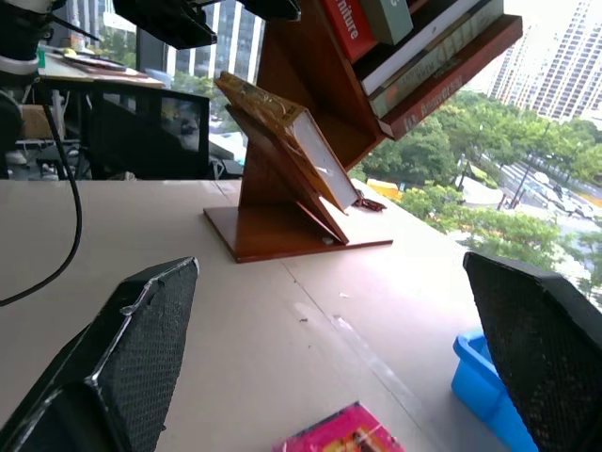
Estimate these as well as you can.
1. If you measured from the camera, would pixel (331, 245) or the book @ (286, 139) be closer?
The book @ (286, 139) is closer.
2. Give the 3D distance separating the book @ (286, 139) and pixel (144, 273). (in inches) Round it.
Close to 15 inches.
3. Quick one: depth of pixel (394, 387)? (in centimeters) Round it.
Approximately 37 centimeters.
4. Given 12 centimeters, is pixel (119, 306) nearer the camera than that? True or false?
True.
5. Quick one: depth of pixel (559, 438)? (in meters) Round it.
About 0.07 meters.
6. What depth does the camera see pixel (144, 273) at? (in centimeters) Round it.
Close to 8 centimeters.
